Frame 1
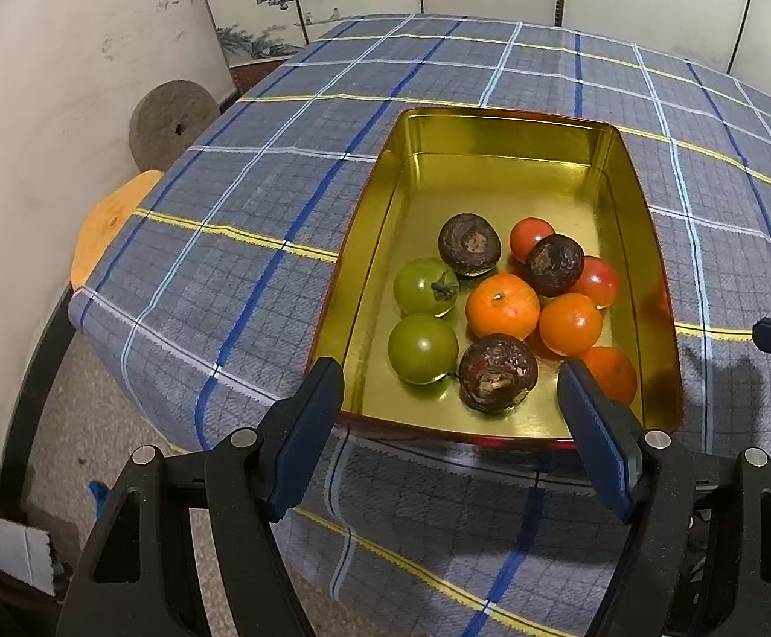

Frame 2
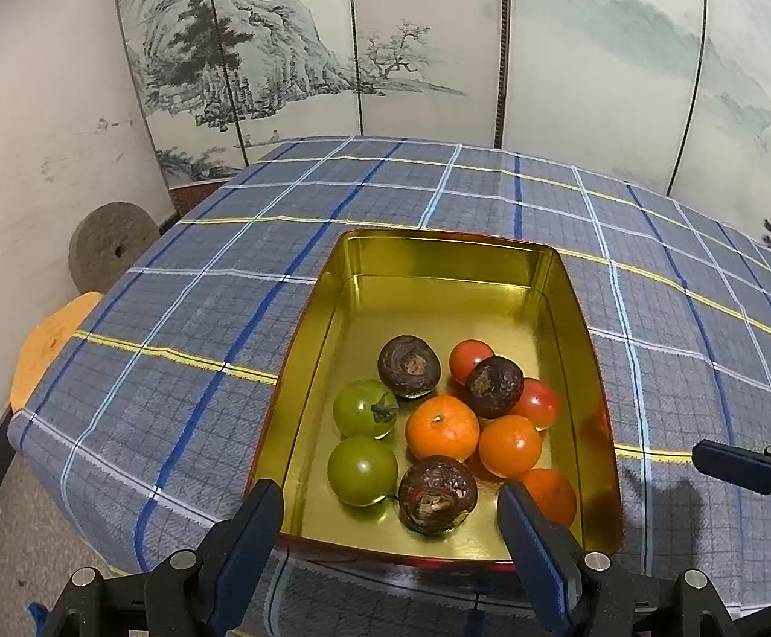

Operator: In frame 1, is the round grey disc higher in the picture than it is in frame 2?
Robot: Yes.
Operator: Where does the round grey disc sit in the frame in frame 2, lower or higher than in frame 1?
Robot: Lower.
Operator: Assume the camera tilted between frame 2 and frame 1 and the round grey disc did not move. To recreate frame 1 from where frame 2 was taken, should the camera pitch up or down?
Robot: Down.
